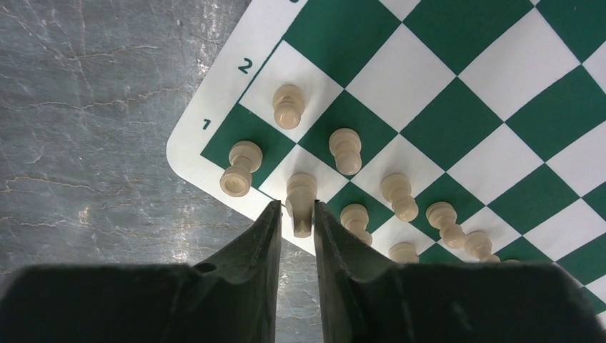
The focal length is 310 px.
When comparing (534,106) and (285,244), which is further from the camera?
(285,244)

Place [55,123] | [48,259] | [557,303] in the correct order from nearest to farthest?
[557,303] → [55,123] → [48,259]

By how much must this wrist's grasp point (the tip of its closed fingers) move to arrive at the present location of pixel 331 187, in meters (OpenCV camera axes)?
(0.019, -0.009, 0.026)

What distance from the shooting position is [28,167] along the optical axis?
174 mm

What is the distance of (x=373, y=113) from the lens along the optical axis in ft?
0.501

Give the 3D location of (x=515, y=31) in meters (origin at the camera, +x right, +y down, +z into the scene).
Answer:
(0.093, -0.061, 0.132)

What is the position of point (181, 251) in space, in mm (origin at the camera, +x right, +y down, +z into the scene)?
(-80, 53, 206)

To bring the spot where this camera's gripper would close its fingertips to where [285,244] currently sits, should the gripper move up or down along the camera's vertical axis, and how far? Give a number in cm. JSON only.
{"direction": "down", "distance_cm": 3.0}

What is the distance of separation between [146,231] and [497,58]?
0.710 feet

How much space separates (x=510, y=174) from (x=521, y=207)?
26 mm

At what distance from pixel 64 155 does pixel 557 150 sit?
267 millimetres

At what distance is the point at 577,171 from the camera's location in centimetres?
16.6

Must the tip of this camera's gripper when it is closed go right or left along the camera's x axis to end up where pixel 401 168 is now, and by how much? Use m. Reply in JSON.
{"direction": "right", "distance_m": 0.057}

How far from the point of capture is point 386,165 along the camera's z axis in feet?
0.549

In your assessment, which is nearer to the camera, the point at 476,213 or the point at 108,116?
the point at 108,116

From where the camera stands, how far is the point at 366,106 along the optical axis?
0.151 metres

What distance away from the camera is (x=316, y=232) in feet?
0.466

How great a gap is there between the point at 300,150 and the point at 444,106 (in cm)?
7.5

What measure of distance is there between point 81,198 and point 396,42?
0.197m

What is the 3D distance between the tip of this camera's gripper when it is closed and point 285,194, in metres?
0.031

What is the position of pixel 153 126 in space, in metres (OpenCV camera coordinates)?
(-0.077, -0.024, 0.160)

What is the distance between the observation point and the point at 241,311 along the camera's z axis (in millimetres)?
60

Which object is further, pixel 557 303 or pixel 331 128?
pixel 331 128

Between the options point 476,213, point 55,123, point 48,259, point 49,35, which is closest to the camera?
point 49,35

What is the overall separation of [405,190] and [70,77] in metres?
0.177

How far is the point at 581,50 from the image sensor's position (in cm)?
13.5

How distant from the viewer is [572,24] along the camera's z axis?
0.427 feet
